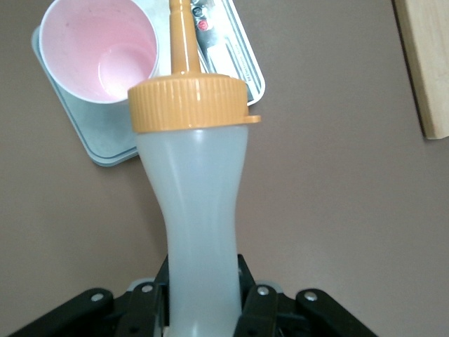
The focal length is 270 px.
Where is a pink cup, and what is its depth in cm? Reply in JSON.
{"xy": [99, 43], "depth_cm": 22.9}
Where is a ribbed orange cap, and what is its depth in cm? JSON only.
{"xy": [189, 98], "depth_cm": 8.8}
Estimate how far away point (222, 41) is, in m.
0.28
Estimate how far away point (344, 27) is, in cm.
32.0
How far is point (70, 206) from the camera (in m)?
0.31
